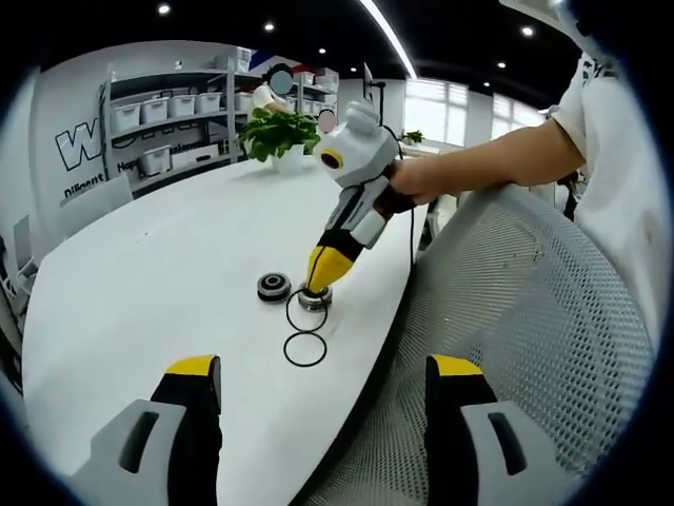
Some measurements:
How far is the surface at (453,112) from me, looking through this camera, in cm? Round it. Around 408 centimetres.
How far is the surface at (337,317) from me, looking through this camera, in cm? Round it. Around 25 centimetres.
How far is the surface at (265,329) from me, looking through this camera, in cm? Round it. Around 23 centimetres.
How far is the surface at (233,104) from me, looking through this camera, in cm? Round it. Around 194 centimetres.
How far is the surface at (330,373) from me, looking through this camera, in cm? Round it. Around 19 centimetres.
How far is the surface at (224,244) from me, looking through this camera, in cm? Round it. Around 39 centimetres.
